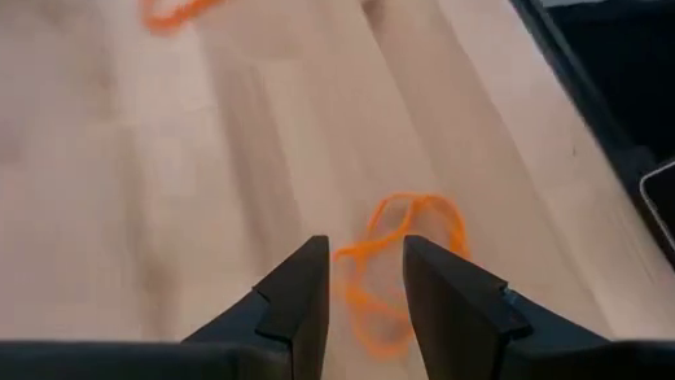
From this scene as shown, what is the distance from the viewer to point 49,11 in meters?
0.22

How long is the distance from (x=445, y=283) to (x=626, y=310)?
0.16 metres

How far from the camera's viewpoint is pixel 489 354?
0.209ft

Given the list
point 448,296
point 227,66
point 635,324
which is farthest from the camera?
point 227,66

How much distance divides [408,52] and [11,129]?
205 millimetres

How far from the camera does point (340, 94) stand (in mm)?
219

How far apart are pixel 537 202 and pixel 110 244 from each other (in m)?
0.20

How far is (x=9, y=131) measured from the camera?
0.638ft

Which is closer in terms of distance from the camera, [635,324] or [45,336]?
[45,336]

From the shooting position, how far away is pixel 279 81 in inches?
8.61

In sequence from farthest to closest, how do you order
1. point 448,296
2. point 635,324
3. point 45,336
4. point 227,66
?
point 227,66 > point 635,324 > point 45,336 > point 448,296

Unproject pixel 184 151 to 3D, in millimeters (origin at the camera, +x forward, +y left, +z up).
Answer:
(199, 73, 19)

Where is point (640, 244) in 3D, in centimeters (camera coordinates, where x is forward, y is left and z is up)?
(20.2, -14.5, -2.6)

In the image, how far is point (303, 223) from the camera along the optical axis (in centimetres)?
19.0

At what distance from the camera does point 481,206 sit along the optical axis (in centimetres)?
20.1

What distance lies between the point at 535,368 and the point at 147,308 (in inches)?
6.25

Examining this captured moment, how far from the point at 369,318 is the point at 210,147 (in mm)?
108

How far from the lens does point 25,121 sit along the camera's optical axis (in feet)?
0.65

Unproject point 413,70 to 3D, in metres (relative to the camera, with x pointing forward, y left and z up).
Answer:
(0.229, -0.041, 0.065)

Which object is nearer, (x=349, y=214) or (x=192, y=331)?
(x=192, y=331)

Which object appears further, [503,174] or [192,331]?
[503,174]

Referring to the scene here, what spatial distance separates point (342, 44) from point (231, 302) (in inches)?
5.81

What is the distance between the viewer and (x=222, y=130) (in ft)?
0.67
